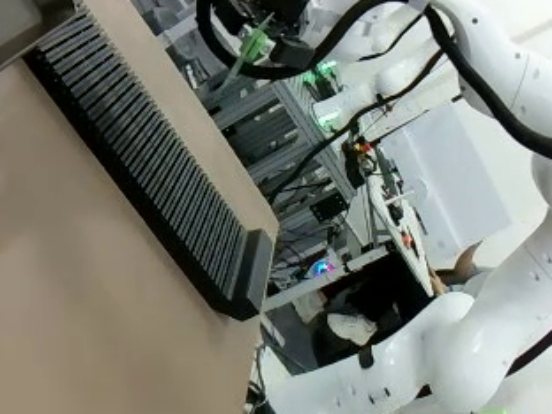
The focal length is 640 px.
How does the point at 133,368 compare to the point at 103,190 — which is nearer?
the point at 133,368

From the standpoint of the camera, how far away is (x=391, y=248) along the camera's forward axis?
266.5 centimetres

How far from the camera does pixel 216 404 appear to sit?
68.6 centimetres

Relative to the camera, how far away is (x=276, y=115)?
9.012 ft

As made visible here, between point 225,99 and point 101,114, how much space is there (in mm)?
2039

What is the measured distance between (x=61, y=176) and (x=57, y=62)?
0.14 m

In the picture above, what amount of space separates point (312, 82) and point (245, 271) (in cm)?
204.6

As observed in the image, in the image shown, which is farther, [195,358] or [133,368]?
[195,358]

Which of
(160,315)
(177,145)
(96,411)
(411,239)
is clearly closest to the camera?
(96,411)

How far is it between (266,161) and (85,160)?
191.2cm

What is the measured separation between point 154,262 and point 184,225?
77mm

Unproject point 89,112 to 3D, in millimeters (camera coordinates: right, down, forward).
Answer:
(-206, -108, 690)

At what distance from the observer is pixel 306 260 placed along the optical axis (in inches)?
118.31

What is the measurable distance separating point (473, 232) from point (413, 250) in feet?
0.92

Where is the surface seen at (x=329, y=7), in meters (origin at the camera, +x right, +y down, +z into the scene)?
(0.070, -0.251, 0.784)

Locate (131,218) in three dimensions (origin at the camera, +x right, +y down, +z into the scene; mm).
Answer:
(-161, 12, 709)

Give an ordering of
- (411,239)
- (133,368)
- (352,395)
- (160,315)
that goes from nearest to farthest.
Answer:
(133,368)
(160,315)
(352,395)
(411,239)

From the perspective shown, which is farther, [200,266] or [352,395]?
[352,395]

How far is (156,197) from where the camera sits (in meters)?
0.74

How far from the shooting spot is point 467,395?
35.38 inches

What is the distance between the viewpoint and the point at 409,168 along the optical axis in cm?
270.0

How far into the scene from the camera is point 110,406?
52.7 centimetres

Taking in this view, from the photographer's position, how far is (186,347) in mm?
687
